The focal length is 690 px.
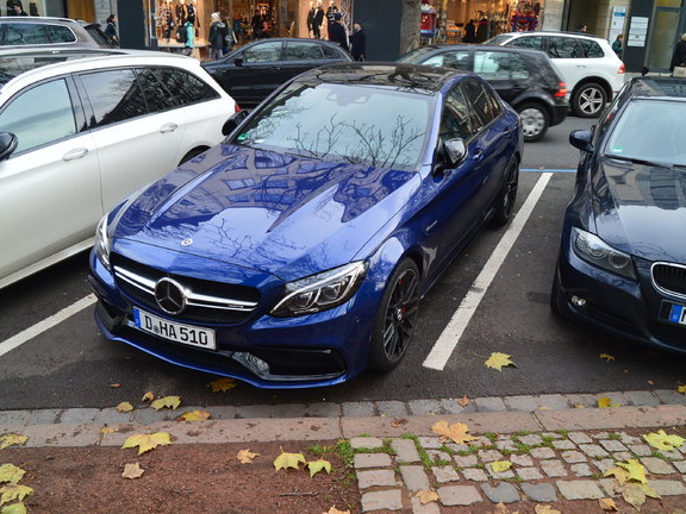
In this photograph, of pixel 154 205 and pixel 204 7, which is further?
pixel 204 7

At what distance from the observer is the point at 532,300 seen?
5641 mm

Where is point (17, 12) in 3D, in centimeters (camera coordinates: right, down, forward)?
(-898, -675, 1917)

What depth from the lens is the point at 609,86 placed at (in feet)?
45.6

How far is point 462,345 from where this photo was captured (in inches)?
193

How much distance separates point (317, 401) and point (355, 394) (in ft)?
0.81

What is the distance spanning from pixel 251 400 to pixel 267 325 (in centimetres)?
65

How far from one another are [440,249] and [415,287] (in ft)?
1.84

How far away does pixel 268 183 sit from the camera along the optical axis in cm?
463

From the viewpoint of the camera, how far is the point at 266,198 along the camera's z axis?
443 cm

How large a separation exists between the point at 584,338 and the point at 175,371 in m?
2.90

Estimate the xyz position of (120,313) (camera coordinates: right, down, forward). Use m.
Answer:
(-1.35, 0.34, 4.23)

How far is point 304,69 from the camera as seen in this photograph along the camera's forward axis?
1381 cm

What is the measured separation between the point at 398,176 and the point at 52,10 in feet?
67.7

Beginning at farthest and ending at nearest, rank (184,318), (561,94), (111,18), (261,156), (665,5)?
(665,5), (111,18), (561,94), (261,156), (184,318)

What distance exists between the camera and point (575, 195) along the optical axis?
5.51 m

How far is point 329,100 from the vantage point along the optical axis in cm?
550

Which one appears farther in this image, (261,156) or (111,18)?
(111,18)

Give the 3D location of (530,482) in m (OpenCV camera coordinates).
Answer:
(0.91, 1.10, 3.36)

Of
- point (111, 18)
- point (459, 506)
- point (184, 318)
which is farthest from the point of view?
point (111, 18)

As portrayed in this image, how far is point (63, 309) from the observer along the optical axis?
5.27 m

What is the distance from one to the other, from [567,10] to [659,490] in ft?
79.8

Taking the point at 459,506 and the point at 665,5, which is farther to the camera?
the point at 665,5
